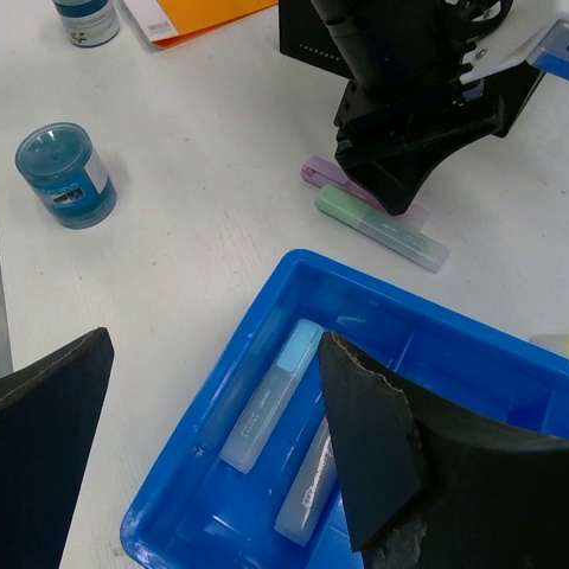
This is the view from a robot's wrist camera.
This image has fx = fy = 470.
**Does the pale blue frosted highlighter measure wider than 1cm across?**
yes

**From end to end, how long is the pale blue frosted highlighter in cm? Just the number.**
11.5

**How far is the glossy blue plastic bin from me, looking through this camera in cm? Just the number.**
28.2

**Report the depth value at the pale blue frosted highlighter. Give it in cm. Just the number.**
32.2

